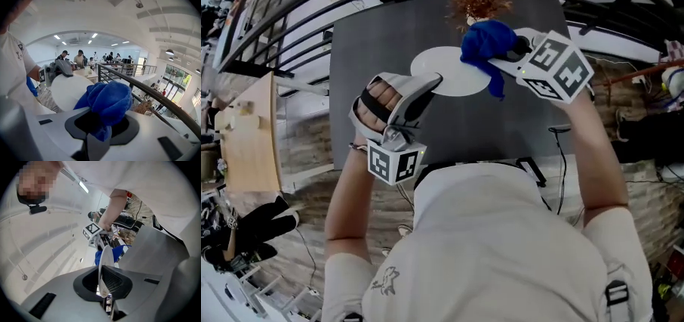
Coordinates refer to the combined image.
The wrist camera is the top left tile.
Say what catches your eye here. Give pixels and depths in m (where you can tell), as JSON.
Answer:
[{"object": "cloth", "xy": [108, 99], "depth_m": 0.078}, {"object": "plate", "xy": [70, 91]}]

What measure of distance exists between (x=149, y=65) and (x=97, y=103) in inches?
229.10

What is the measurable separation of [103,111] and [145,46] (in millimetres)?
4344

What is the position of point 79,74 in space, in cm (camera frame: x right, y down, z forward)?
(-71.0, -21.1, 165.6)

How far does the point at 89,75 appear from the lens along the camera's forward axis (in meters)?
1.56

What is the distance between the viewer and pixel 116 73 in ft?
3.29

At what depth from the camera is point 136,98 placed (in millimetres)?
638

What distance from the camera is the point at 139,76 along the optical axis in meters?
3.35

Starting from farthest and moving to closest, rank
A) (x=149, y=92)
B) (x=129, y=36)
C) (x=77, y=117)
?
(x=129, y=36)
(x=149, y=92)
(x=77, y=117)

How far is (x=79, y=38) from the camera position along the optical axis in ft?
13.98

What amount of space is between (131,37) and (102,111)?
3.12m

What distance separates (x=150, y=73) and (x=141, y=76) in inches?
71.82

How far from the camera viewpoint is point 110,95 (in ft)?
0.26

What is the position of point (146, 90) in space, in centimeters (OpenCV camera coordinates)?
(53.9, 11.8, 47.3)

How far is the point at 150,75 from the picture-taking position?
12.577 feet

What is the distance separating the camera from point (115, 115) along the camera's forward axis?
6.9cm

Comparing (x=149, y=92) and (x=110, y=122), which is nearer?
(x=110, y=122)

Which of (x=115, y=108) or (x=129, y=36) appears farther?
(x=129, y=36)
